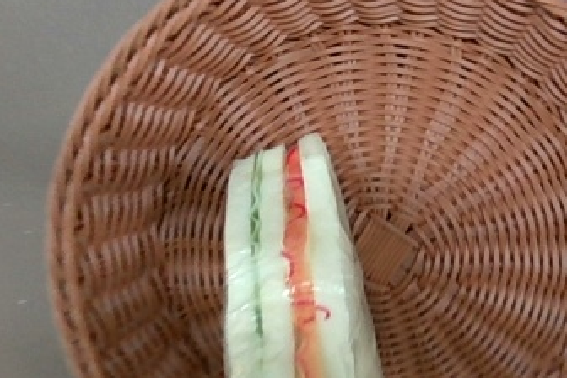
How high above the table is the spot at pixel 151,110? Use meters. ~0.036 meters.
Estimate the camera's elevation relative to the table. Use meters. ~0.330 meters.
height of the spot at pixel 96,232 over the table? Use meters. ~0.041 meters.
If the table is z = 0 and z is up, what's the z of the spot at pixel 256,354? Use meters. ~0.097 meters.
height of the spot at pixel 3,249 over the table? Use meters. ~0.000 meters.
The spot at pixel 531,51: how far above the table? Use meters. ~0.025 meters.
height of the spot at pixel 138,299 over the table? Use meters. ~0.024 meters.
